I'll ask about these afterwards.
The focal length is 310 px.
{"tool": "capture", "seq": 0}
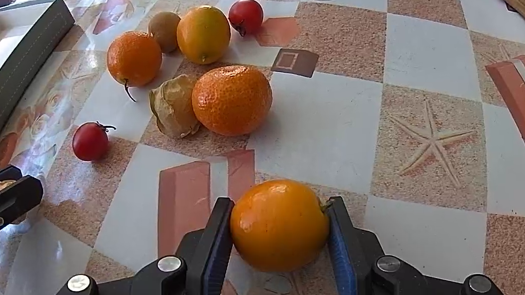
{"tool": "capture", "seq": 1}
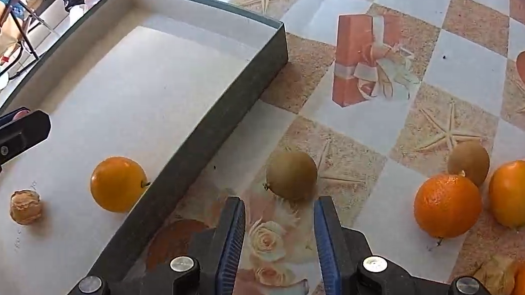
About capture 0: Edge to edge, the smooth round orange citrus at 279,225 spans 3.3 centimetres.
